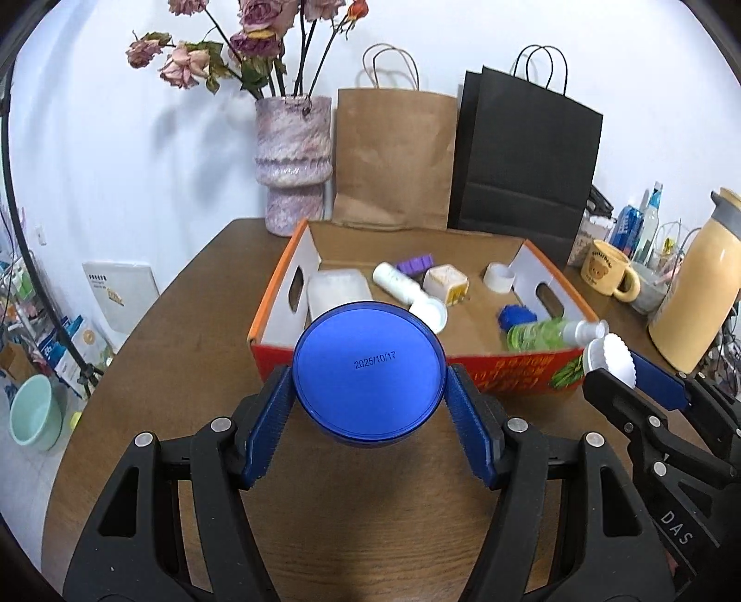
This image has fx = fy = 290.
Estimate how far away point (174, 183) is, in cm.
50.7
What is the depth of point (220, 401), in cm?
21.2
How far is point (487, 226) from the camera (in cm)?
44.3
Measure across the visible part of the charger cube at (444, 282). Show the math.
True span ≈ 5.7 cm
Edges: (427, 271), (465, 296)
Span in pixels = √((465 − 427)² + (296 − 271)²) = 45 px
